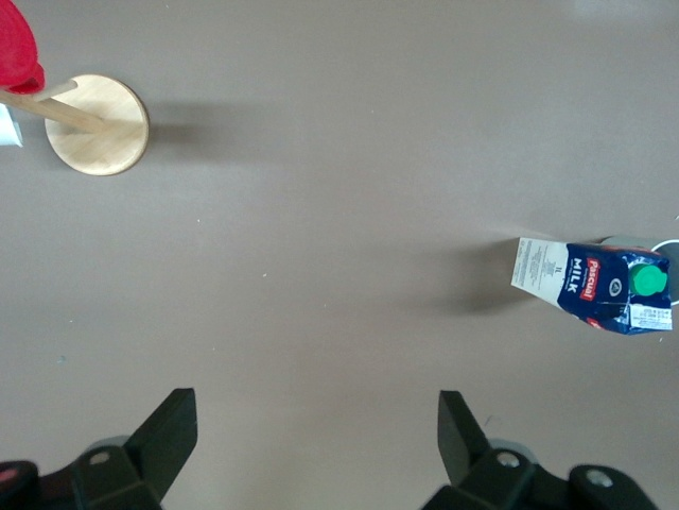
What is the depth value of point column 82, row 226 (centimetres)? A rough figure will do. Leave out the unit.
55
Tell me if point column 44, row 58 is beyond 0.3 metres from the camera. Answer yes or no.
yes
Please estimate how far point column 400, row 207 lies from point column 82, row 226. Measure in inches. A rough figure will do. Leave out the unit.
17
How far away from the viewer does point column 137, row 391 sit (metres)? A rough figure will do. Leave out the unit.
0.58
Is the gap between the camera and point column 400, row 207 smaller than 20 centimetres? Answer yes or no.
no
